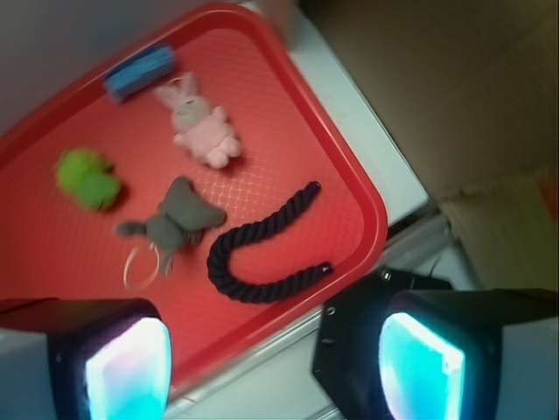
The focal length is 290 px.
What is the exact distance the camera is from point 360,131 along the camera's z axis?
27.2cm

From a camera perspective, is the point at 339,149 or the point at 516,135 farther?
the point at 339,149

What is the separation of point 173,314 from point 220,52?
24.5 centimetres

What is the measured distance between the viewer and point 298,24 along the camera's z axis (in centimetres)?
27.6

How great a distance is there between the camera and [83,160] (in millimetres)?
240

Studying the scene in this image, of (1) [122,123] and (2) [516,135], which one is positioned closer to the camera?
(2) [516,135]

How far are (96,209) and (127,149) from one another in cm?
6.1

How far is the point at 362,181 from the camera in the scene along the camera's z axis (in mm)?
256

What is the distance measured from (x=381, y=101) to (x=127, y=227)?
239 millimetres

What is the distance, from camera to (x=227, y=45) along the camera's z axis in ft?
0.866

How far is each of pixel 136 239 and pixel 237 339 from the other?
127 mm

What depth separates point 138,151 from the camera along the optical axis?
0.260 metres

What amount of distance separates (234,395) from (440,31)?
0.326m

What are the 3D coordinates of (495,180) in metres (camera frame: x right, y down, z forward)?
(0.160, -0.023, 0.190)

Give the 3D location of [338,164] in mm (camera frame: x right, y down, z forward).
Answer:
(65, -46, 262)

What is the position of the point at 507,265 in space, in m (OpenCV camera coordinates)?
(0.195, 0.042, 0.219)

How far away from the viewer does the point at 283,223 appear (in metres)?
0.254

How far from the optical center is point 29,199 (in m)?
0.261

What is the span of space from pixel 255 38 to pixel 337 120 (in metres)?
0.107

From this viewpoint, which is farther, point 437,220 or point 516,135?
point 437,220

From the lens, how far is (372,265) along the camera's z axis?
25.6 cm
